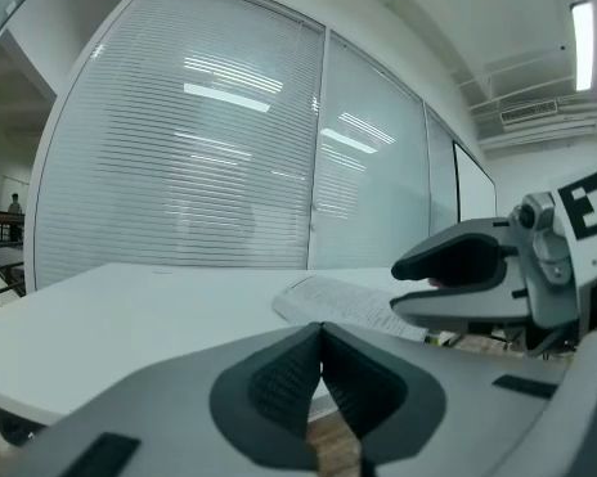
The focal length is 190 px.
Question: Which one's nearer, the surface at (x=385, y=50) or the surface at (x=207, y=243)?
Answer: The surface at (x=207, y=243).

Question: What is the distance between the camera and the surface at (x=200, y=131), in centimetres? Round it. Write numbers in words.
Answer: Sixty-two centimetres.

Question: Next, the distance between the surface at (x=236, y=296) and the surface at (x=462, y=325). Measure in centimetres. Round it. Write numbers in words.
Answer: Forty-one centimetres.

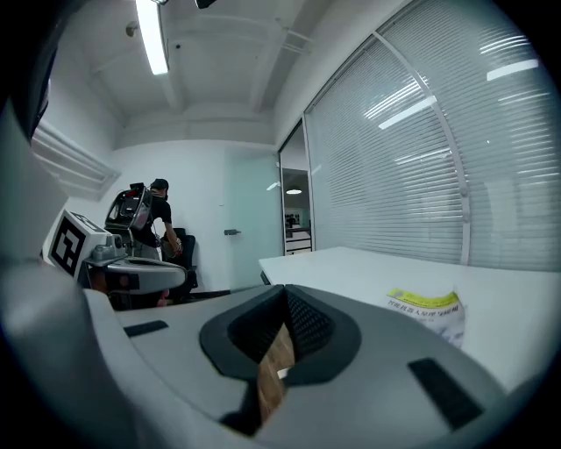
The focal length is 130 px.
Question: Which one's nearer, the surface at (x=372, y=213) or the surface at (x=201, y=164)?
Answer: The surface at (x=372, y=213).

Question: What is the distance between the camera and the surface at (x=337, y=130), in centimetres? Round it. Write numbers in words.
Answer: Eighty-eight centimetres.

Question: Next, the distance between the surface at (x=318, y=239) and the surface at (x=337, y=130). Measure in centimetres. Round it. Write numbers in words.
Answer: Ninety-four centimetres.

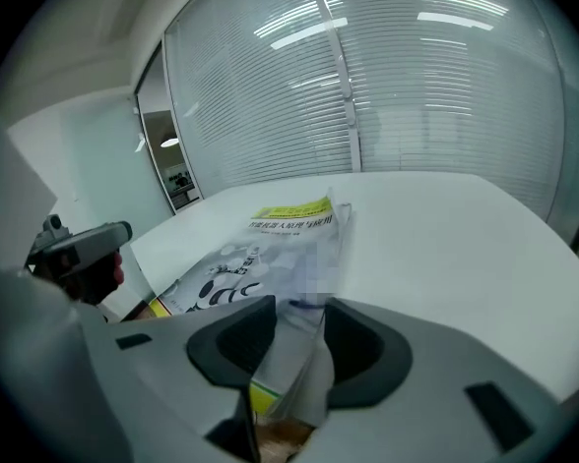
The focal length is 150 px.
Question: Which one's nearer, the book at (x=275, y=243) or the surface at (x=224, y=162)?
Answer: The book at (x=275, y=243).

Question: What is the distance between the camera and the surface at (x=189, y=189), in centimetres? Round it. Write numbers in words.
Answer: One hundred ninety-six centimetres.

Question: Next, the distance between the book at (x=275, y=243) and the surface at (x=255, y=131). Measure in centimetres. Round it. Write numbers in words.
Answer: Sixty-five centimetres.

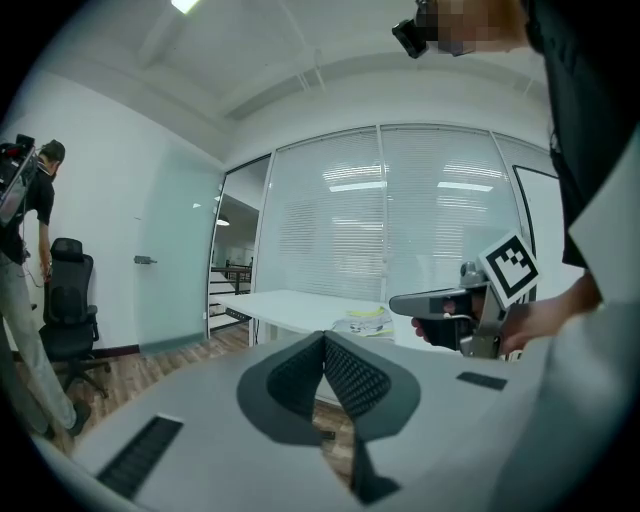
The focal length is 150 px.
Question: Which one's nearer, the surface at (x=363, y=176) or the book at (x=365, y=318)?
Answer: The book at (x=365, y=318).

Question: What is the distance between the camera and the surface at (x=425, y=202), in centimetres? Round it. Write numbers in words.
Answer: Eighty-six centimetres.

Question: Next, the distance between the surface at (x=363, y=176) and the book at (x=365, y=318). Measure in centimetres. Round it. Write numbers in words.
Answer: One hundred one centimetres.

